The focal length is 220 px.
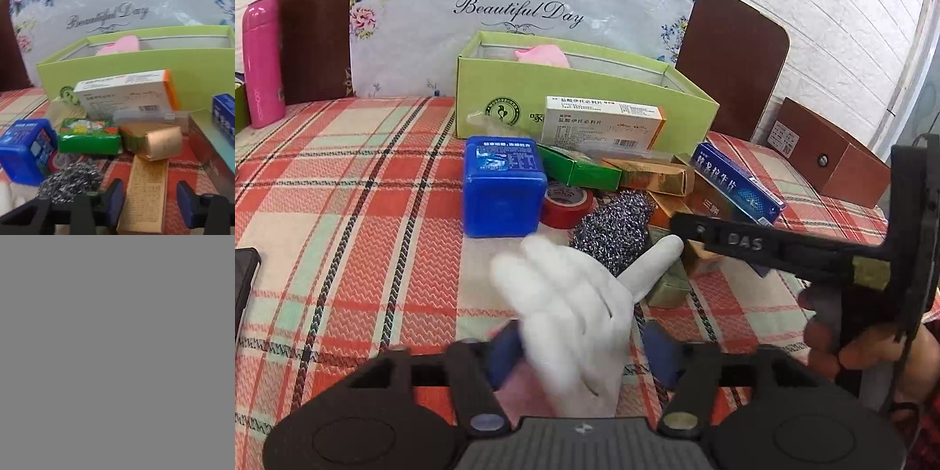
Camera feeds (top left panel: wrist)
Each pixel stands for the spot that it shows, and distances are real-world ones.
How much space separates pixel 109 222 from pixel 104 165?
0.138 metres

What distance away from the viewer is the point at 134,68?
253 mm

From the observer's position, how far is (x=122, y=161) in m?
0.227

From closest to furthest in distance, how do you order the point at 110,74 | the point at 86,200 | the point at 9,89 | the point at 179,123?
1. the point at 86,200
2. the point at 179,123
3. the point at 110,74
4. the point at 9,89

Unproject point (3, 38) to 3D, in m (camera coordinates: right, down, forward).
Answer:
(-0.306, -0.210, 0.511)

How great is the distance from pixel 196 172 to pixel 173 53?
0.125m

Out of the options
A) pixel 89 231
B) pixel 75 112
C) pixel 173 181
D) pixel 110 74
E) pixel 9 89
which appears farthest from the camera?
pixel 9 89

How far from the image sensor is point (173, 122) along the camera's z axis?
243 millimetres

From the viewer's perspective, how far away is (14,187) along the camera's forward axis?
0.751 ft

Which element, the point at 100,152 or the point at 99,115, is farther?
the point at 99,115

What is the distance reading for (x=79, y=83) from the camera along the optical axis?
26.9 centimetres

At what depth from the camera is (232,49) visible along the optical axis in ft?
0.655

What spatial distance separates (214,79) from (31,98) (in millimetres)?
378

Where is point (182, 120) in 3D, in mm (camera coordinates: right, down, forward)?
(71, 3, 238)

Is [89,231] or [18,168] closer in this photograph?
[89,231]

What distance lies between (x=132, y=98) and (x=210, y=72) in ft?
0.295

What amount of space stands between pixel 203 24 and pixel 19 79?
1.539 ft

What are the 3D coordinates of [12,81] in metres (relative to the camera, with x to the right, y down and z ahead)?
(-0.296, -0.103, 0.574)

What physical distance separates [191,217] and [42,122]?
7.38 inches

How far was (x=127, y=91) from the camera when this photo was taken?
238 mm

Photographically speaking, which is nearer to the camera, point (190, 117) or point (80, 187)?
point (80, 187)

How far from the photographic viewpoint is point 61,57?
359 millimetres

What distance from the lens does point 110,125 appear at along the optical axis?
24.9cm
